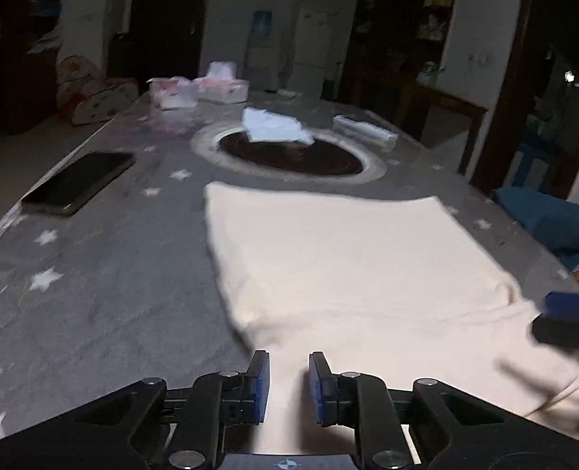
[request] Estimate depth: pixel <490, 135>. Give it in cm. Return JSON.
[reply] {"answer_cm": 220.7}
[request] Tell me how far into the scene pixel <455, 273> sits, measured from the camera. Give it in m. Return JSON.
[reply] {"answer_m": 0.303}
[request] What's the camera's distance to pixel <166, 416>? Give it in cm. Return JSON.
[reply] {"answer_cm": 8.0}
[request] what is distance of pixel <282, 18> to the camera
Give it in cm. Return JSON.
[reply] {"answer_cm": 415.7}
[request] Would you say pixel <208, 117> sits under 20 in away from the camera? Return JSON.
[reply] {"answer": false}
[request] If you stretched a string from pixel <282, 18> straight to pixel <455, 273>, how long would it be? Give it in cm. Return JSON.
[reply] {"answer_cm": 491.6}
